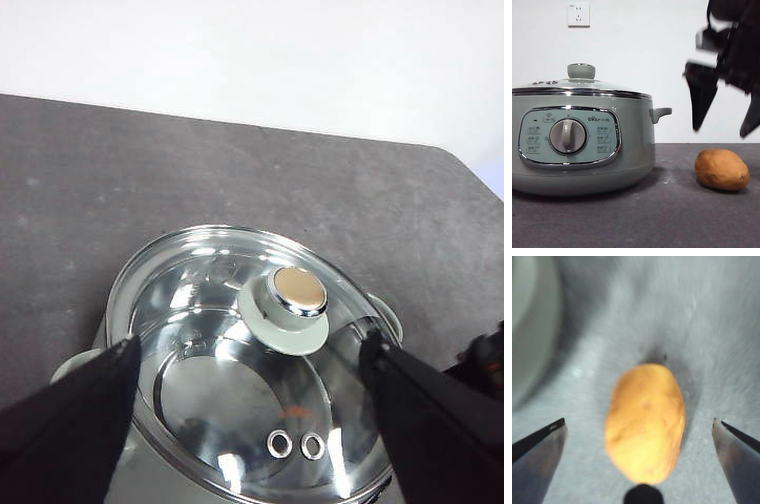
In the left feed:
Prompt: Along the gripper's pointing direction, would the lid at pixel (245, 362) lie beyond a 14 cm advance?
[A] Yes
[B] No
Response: [A] Yes

